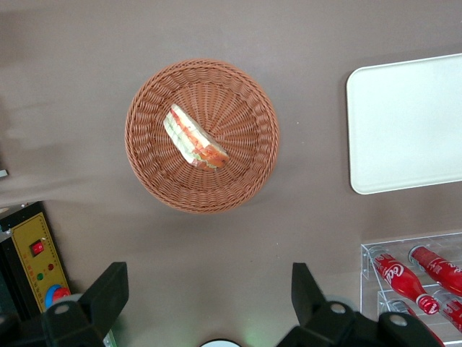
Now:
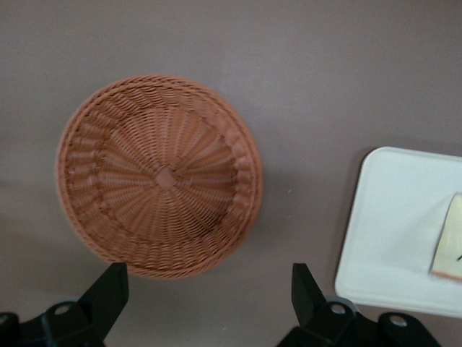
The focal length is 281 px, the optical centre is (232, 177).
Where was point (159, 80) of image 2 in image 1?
[184, 65]
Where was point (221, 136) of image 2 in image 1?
[237, 94]
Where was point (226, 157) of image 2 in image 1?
[244, 110]
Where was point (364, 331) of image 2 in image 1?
on the gripper
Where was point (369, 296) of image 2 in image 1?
[379, 186]
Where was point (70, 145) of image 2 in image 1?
[132, 131]
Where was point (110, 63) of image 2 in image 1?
[140, 65]
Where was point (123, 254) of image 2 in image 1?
[190, 202]
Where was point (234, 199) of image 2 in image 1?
[258, 139]
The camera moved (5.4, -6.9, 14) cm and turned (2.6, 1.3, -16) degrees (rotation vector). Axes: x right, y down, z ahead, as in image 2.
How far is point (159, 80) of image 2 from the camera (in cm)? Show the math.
In image 1: (184, 65)
Lens distortion: small
Without the rotation = (184, 65) rotated by (-2.6, -1.3, 16) degrees = (209, 70)
Parallax in x = 209 − 159 = 50 px
Pixels from centre = 209 − 232 = -23 px
Depth = (focal length × move right − pixels from centre × move ahead) ÷ parallax = (281 × 5.4 − (-23) × 14) ÷ 50 = (1517.4 − (-322)) ÷ 50 = 1839.4 ÷ 50 = 36.8 cm
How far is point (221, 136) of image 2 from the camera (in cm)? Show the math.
In image 1: (237, 94)
Lens distortion: small
Without the rotation = (237, 94) rotated by (-2.6, -1.3, 16) degrees = (251, 111)
Parallax in x = 251 − 221 = 30 px
Pixels from centre = 251 − 232 = 19 px
Depth = (focal length × move right − pixels from centre × move ahead) ÷ parallax = (281 × 5.4 − 19 × 14) ÷ 30 = (1517.4 − 266) ÷ 30 = 1251.4 ÷ 30 = 41.7 cm
